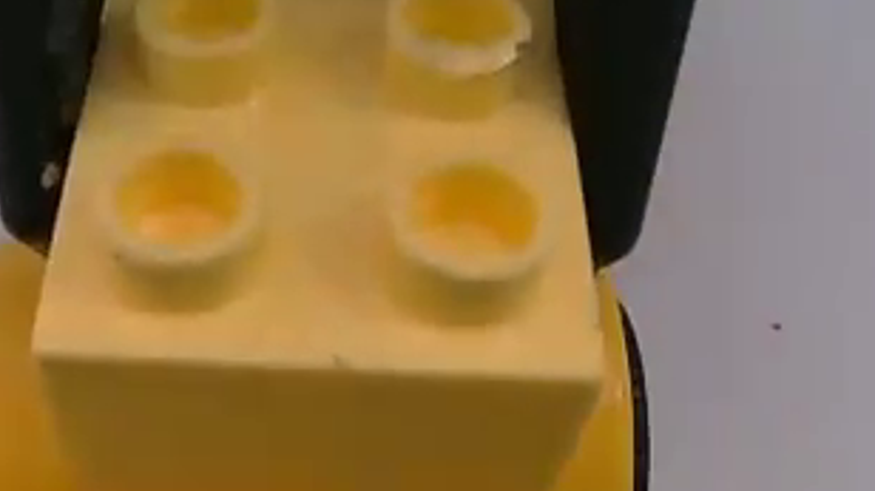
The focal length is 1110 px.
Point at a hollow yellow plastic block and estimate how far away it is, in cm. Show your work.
Position in the image: (319, 299)
Edge pixels: (59, 228), (587, 248)
Apparent span = sqrt((587 - 59)^2 + (248 - 228)^2) = 528 px
Physical span ≈ 3.3 cm
Distance = focal length * physical span / apparent span = 1110 * 3.3 / 528 = 6.9 cm
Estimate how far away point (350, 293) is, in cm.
6.8
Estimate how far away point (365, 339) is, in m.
0.07
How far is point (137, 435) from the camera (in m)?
0.07
